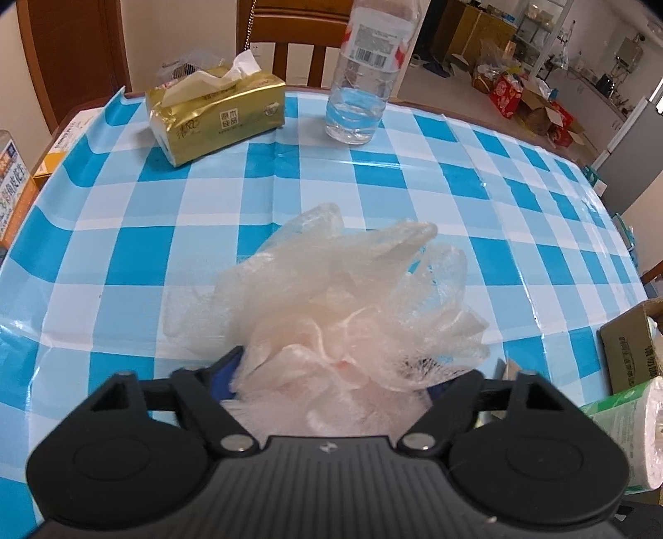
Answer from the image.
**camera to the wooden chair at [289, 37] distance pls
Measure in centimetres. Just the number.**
51.5

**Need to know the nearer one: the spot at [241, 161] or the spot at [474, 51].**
spot at [241, 161]

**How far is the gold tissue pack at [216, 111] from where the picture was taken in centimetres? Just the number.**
24.4

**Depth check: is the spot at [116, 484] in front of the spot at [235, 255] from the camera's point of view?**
Yes

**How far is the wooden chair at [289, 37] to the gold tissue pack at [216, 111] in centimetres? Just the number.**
45.4

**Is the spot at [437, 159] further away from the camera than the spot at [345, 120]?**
Yes

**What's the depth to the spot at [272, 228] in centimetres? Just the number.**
24.6

